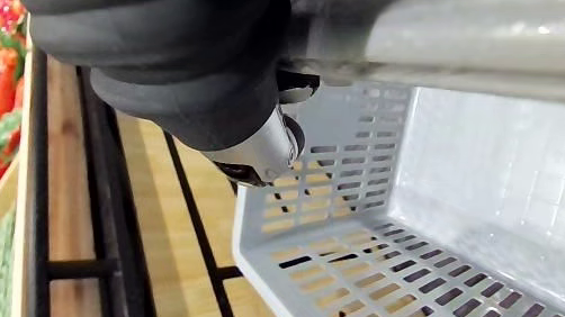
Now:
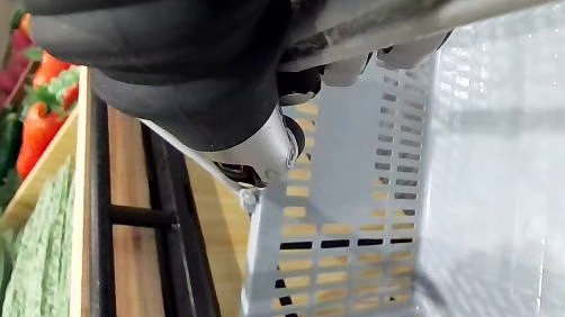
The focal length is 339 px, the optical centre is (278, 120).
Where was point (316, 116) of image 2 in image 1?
hidden
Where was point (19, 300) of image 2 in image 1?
out of view
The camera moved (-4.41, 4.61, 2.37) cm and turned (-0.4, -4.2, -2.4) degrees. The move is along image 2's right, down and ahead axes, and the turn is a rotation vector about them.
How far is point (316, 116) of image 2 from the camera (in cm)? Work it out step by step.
Same point in image 1: hidden, so can't triangulate
Depth by eye ≈ 26.0 cm
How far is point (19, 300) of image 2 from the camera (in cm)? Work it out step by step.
Same point in image 1: out of view, so can't triangulate
Depth by eye ≈ 36.3 cm
